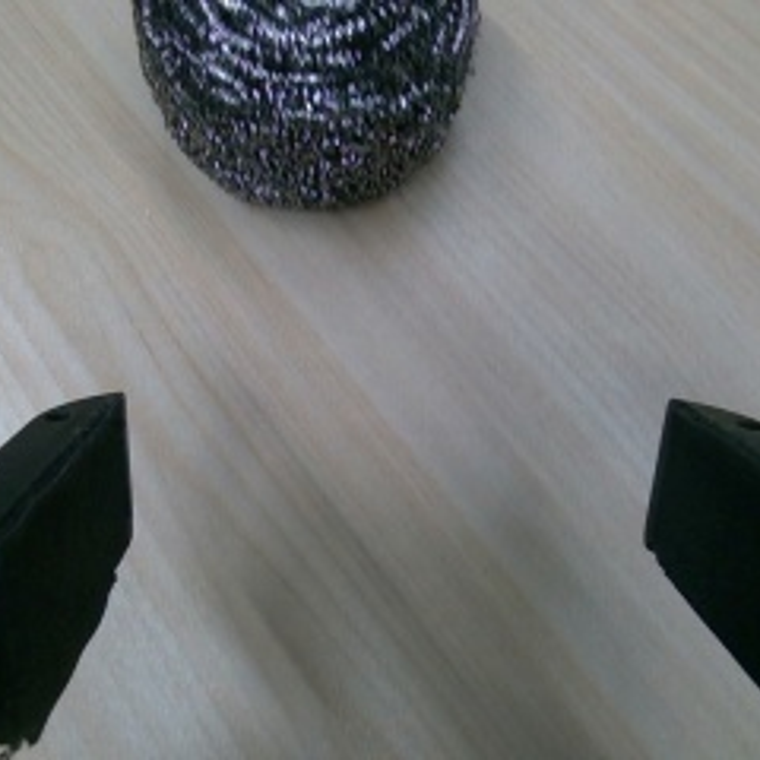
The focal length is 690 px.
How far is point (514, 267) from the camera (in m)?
0.14
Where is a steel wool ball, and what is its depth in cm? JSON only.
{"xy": [308, 87], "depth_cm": 10.9}
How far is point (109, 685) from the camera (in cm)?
12.5
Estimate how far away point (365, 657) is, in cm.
12.3
